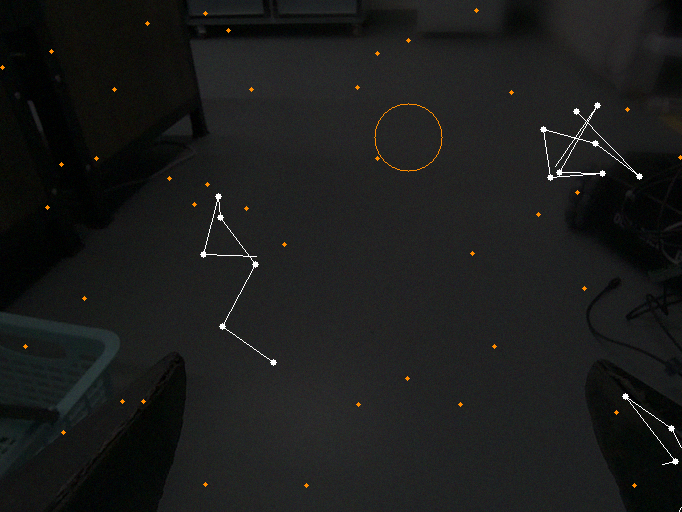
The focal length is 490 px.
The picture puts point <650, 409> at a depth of 8 cm.
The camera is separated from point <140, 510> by 8 cm.
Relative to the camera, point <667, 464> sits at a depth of 8 cm.
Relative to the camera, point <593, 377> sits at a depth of 10 cm.
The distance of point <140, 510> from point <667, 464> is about 9 cm.
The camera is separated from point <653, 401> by 8 cm.
